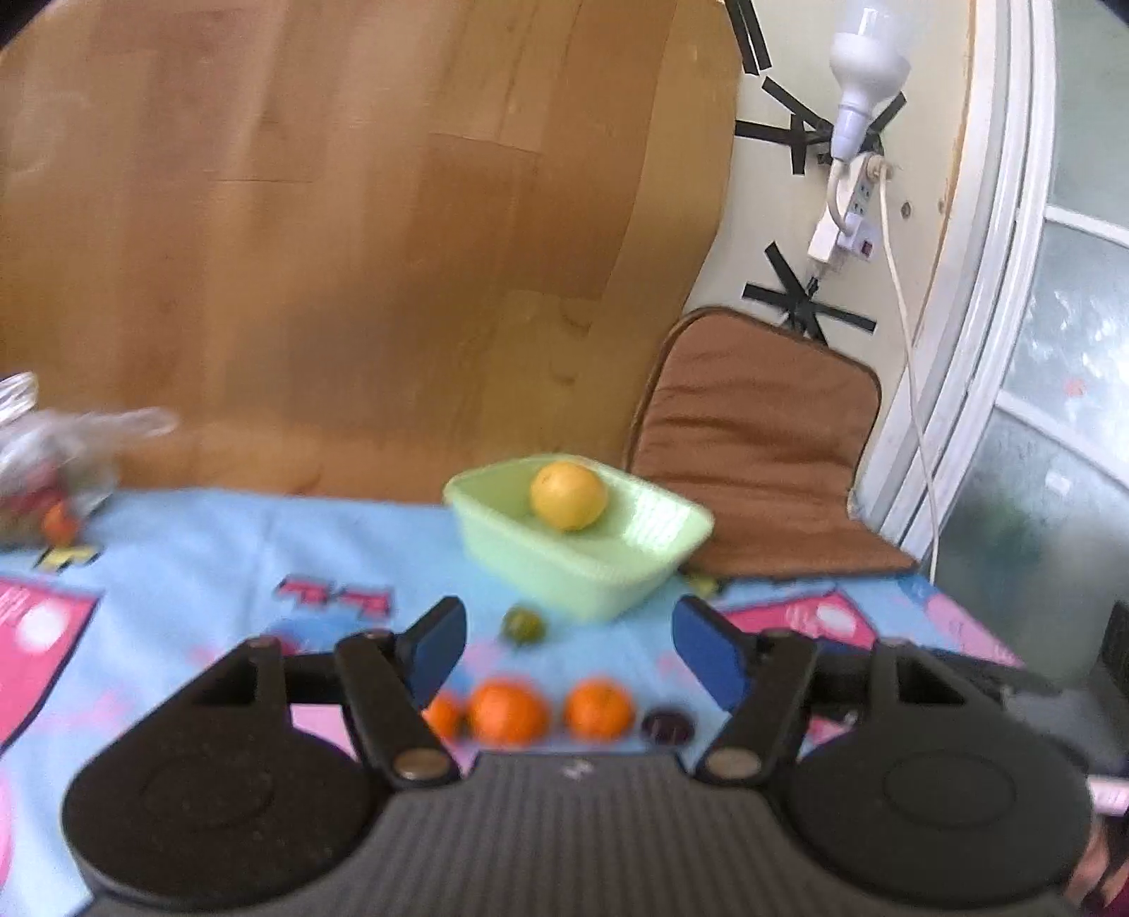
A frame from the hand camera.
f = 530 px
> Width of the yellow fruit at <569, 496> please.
6.7 centimeters
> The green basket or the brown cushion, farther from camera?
The brown cushion
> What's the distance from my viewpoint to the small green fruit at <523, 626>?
30.9 centimeters
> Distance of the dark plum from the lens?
25.7 centimeters
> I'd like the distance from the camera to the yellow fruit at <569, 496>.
43.4 centimeters
